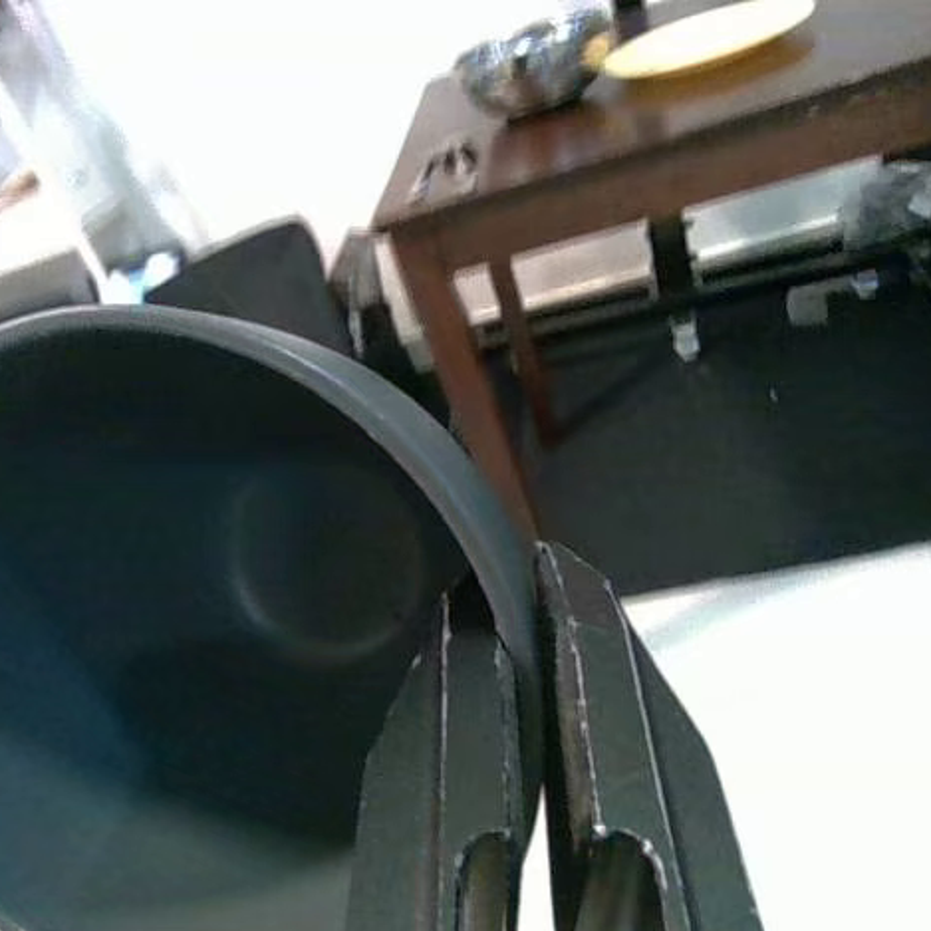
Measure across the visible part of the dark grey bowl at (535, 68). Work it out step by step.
Physical size ≈ 16.8 cm
Opposite edges: (468, 95), (612, 38)
Size in pixels = √((612 - 468)² + (95 - 38)²) = 155 px
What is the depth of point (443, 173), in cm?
78.5
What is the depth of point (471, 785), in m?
0.064
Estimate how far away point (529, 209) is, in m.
0.702
